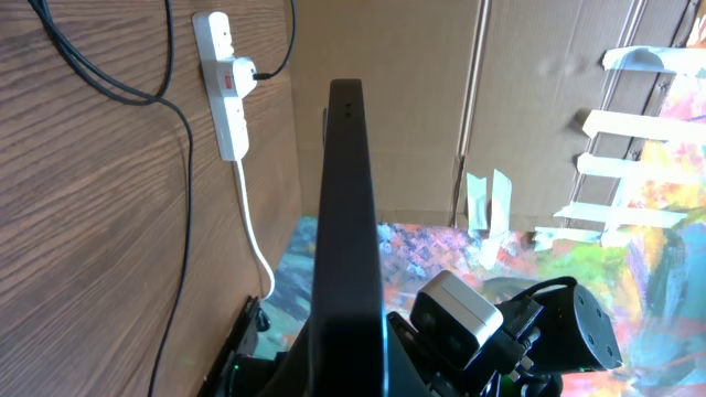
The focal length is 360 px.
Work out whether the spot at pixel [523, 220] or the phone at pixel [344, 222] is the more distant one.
the spot at pixel [523, 220]
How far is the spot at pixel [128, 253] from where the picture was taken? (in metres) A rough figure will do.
about 0.37 metres
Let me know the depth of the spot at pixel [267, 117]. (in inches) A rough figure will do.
about 29 inches
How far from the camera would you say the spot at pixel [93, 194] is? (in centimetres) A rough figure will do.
about 32 centimetres
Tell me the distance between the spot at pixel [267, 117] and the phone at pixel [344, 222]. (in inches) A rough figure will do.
about 28 inches
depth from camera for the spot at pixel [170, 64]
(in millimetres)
about 416 millimetres
